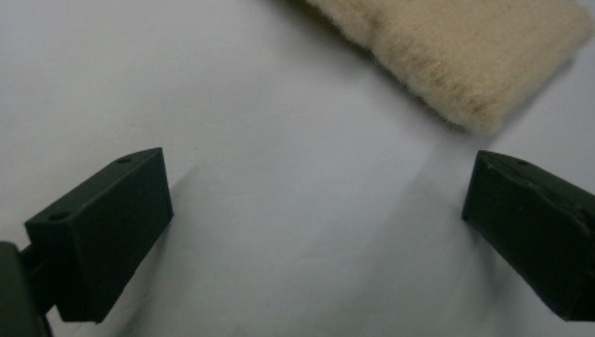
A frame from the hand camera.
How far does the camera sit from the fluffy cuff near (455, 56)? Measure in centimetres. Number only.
10.7
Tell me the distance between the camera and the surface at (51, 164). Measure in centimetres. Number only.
10.3
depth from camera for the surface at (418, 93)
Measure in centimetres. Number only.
11.5
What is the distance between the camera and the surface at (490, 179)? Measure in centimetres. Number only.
7.7
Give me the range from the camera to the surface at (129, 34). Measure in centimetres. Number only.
12.8
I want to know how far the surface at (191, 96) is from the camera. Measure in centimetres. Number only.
11.6
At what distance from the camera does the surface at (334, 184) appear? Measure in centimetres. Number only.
10.3
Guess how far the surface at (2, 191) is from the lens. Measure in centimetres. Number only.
9.9
